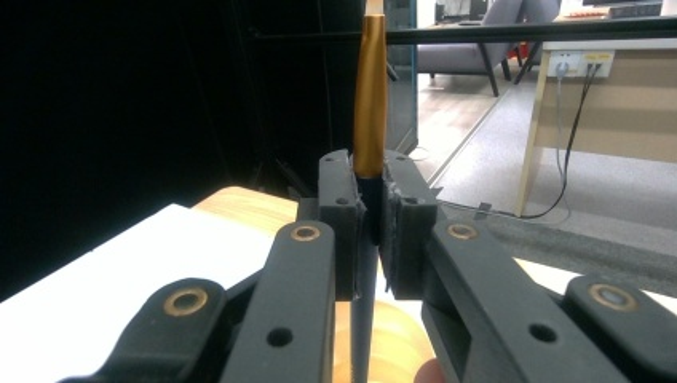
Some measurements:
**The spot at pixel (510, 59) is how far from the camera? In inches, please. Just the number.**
140

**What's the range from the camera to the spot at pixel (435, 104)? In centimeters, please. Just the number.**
294

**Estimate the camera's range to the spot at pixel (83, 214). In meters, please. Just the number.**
1.02

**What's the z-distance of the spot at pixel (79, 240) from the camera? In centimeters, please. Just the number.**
102

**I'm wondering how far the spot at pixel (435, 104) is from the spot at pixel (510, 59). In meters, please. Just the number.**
1.28

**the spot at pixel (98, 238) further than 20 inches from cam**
Yes.

